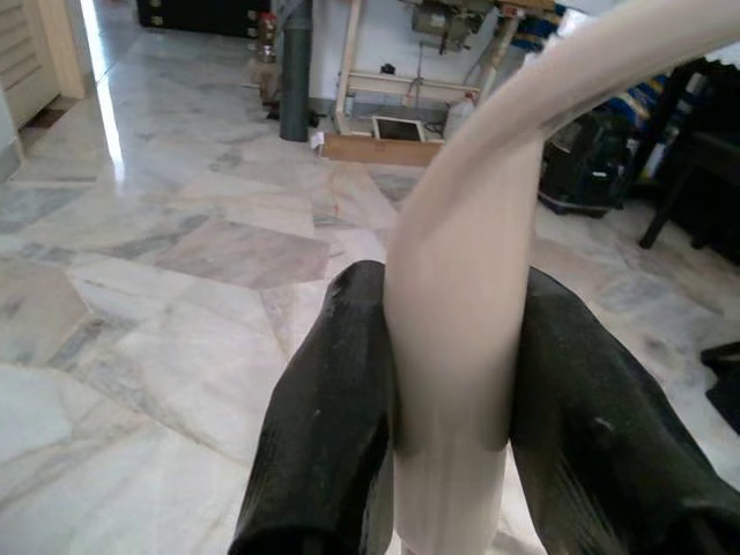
At what distance from the camera does the spot at [438, 368] appear?
[A] 4.5 cm [B] 10.3 cm [C] 3.0 cm [D] 6.8 cm
-> D
Say how far the spot at [438, 368] is from the spot at [519, 287].
[A] 1.7 cm [B] 2.7 cm
-> A
Is the spot at [179, 363] nearer to the point the photo was taken from than the spot at [97, 271]?
[A] Yes [B] No
-> A
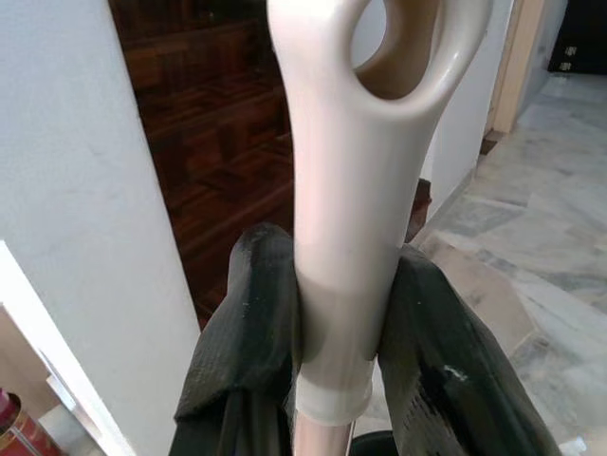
At what distance from the camera does the spot at [157, 208] appear?
[A] 43.7 cm [B] 76.3 cm [C] 133.3 cm
-> A
Say how far the spot at [137, 309] is from the spot at [45, 284].
[A] 19.5 cm [B] 11.1 cm
-> B
Is the spot at [137, 309] nearer to the point the photo was taken from than the spot at [332, 197]?
[A] Yes [B] No
-> B
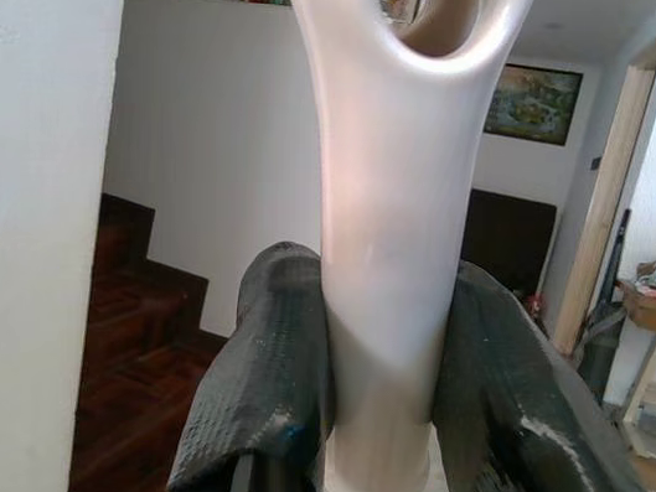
At what distance from the camera does the spot at [285, 353] appear?
[A] 8.9 cm [B] 6.2 cm
-> B
Say how far the spot at [22, 145] is from the spot at [42, 8].
[A] 11.6 cm [B] 84.0 cm [C] 43.5 cm [D] 22.5 cm
-> A
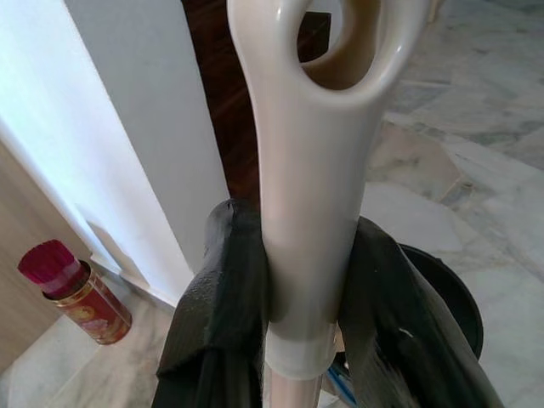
At what distance from the camera does the spot at [492, 239] appear?
[A] 47.6 cm [B] 100.8 cm [C] 22.5 cm
-> B
Say how far the spot at [492, 239] is from the spot at [153, 26].
[A] 103.4 cm [B] 245.8 cm [C] 67.1 cm [D] 159.5 cm
-> A
